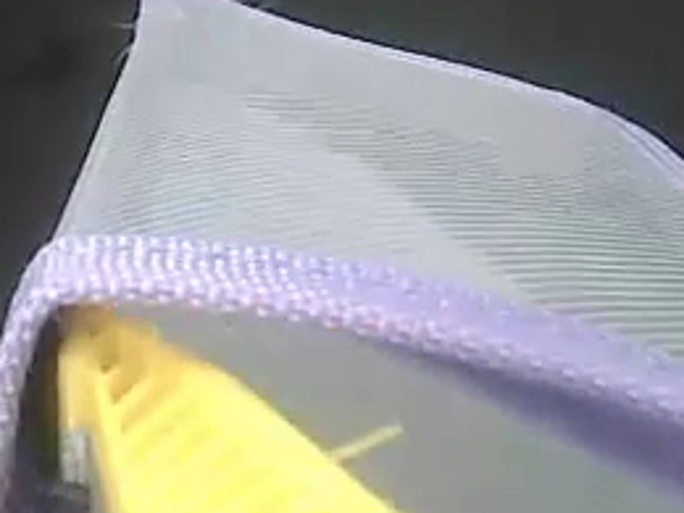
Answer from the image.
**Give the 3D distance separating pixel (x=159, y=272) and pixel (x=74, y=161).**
As the crow flies, pixel (x=159, y=272) to pixel (x=74, y=161) is 0.17 m.

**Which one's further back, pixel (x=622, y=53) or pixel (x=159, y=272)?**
Between pixel (x=159, y=272) and pixel (x=622, y=53), the one that lies farther from the camera is pixel (x=622, y=53).

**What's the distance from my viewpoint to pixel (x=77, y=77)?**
The camera is separated from pixel (x=77, y=77) by 0.30 m.

